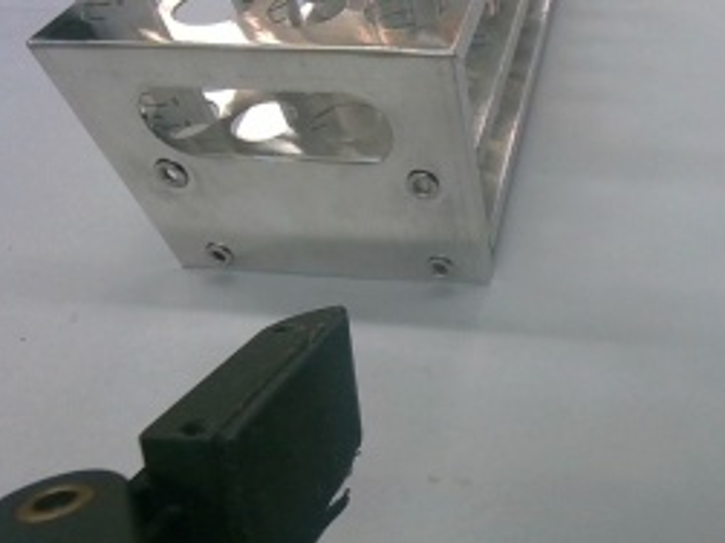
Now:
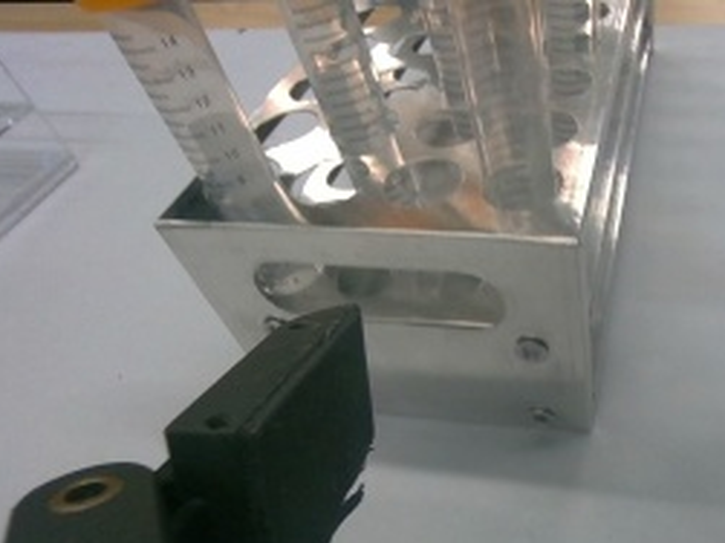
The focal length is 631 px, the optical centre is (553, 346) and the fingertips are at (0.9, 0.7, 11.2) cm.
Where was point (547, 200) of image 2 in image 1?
[428, 18]
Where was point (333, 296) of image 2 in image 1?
[225, 138]
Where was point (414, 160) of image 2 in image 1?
out of view
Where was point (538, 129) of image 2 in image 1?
out of view
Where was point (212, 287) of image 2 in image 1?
[95, 120]
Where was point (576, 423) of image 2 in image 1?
[475, 273]
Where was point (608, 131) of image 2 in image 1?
out of view
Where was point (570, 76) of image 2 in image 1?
out of view
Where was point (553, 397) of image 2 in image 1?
[449, 240]
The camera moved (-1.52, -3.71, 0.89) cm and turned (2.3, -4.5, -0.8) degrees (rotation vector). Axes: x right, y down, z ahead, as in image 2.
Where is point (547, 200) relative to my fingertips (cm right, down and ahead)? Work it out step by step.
Same point in image 1: (428, 18)
Lens distortion: small
Corrected for the turn = (428, 18) rotated by (-2.3, 4.5, 0.8) degrees = (485, 52)
Parallax in y = 52 - 200 = -148 px
Pixels from centre = 52 - 346 = -294 px
Depth = (focal length * move down - pixels from centre * move ahead) / parallax = (631 * (-3.71) - (-294) * 0.89) / (-148) = (-2341.01 - (-261.66)) / (-148) = -2079.35 / (-148) = 14.0 cm
Right of the camera = (x - centre x) * depth / focal length = (547 - 553) * 14.0 / 631 = -0.1 cm
Down from the camera = (y - centre y) * depth / focal length = (200 - 346) * 14.0 / 631 = -3.2 cm
From the fingertips = (right, down, depth) - fingertips = (-0.1, -3.2, 14.0) - (0.9, 0.7, 11.2) = (-1.0, -3.9, 2.8) cm
Between the fingers? no
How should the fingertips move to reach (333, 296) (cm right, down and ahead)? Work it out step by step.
Same point in image 1: (225, 138)
Lens distortion: small
Corrected for the turn = (225, 138) rotated by (-2.3, 4.5, 0.8) degrees = (292, 169)
Parallax in y = 169 - 296 = -127 px
Pixels from centre = 169 - 346 = -177 px
Depth = (focal length * move down - pixels from centre * move ahead) / parallax = (631 * (-3.71) - (-177) * 0.89) / (-127) = (-2341.01 - (-157.53)) / (-127) = -2183.48 / (-127) = 17.2 cm
Right of the camera = (x - centre x) * depth / focal length = (333 - 553) * 17.2 / 631 = -6.0 cm
Down from the camera = (y - centre y) * depth / focal length = (296 - 346) * 17.2 / 631 = -1.4 cm
From the fingertips = (right, down, depth) - fingertips = (-6.0, -1.4, 17.2) - (0.9, 0.7, 11.2) = (-6.9, -2.1, 6.0) cm
Between the fingers? no
